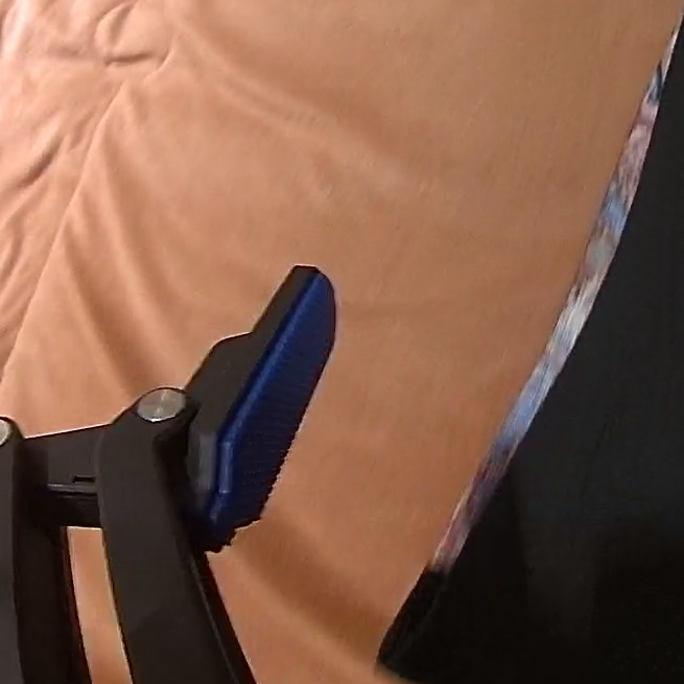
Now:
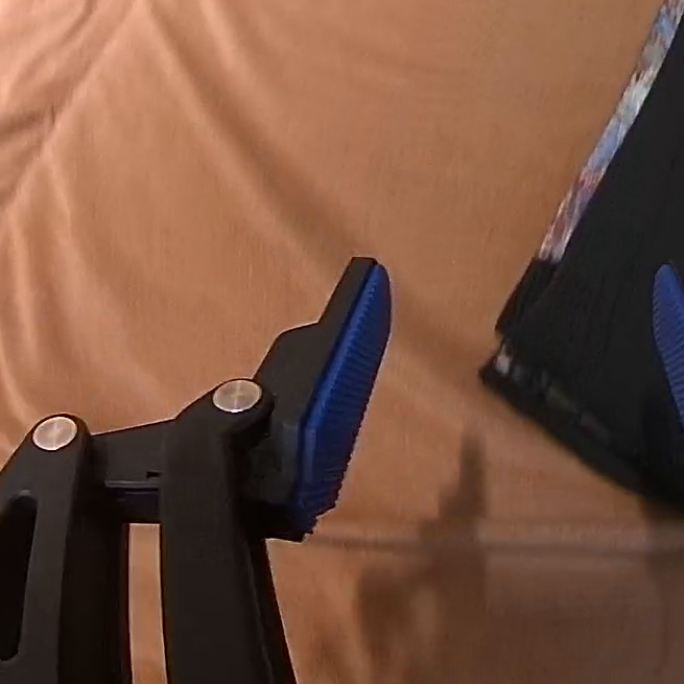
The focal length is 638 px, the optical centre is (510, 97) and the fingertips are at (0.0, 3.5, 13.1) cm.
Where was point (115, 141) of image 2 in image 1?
[51, 399]
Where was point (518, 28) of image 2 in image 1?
[432, 245]
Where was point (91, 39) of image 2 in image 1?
[21, 281]
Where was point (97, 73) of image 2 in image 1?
[29, 322]
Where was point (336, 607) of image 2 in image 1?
out of view
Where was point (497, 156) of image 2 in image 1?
[410, 413]
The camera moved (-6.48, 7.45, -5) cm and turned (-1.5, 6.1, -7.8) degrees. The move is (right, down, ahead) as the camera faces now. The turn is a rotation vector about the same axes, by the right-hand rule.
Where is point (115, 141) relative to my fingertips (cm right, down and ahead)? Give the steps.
Match in image 1: (51, 399)
Lens distortion: too large to triangulate
Depth by eye ≈ 22.3 cm
Right of the camera ≈ -16.1 cm
Down from the camera ≈ 1.8 cm
Offset = (right, down, depth) - fingertips = (-16.1, 1.8, 22.3) - (0.0, 3.5, 13.1) = (-16.1, -1.7, 9.2) cm
Would the fingertips close on that exact spot? no
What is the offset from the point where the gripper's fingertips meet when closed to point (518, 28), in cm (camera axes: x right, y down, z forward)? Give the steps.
Match in image 1: (432, 245)
Lens distortion: small
Without the rotation = (432, 245) rotated by (1.5, -6.1, 7.8) degrees = (344, 214)
Parallax in y = 214 - 28 = 186 px
Pixels from centre = 214 - 97 = 117 px
Depth = (focal length * move down - pixels from centre * move ahead) / parallax = (638 * 7.45 - 117 * (-5)) / 186 = (4753.1 - (-585)) / 186 = 5338.1 / 186 = 28.7 cm
Right of the camera = (x - centre x) * depth / focal length = (518 - 510) * 28.7 / 638 = 0.4 cm
Down from the camera = (y - centre y) * depth / focal length = (28 - 97) * 28.7 / 638 = -3.1 cm
Offset = (right, down, depth) - fingertips = (0.4, -3.1, 28.7) - (0.0, 3.5, 13.1) = (0.4, -6.6, 15.6) cm
Would the fingertips close on that exact spot? no
